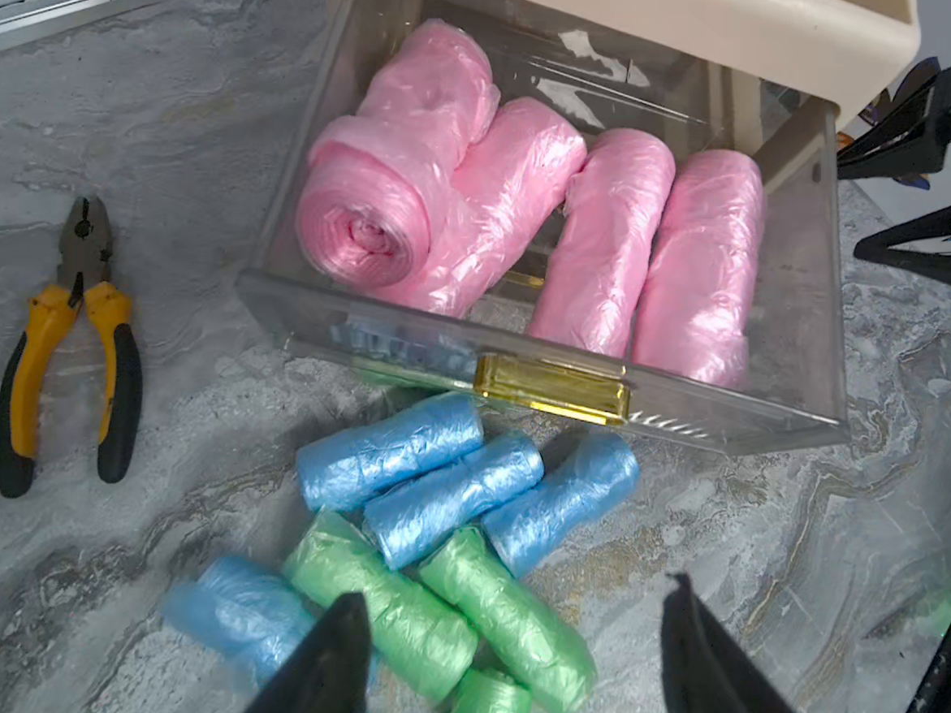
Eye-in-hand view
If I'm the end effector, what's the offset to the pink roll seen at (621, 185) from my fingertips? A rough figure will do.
Right: 4 centimeters; up: 4 centimeters; forward: 14 centimeters

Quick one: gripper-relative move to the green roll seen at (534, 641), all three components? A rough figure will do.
Right: 1 centimeter; down: 19 centimeters; forward: 12 centimeters

